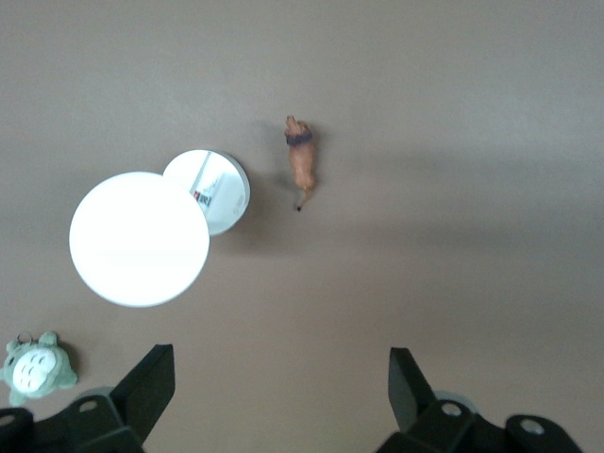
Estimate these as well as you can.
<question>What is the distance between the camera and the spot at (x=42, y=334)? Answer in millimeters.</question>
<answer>595</answer>
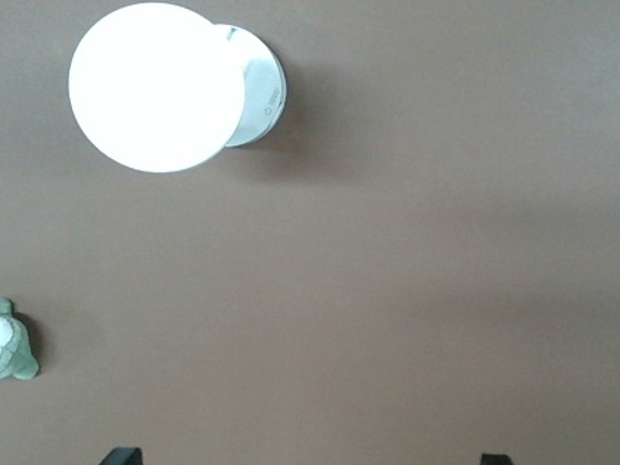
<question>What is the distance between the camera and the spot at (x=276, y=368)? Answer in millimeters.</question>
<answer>668</answer>
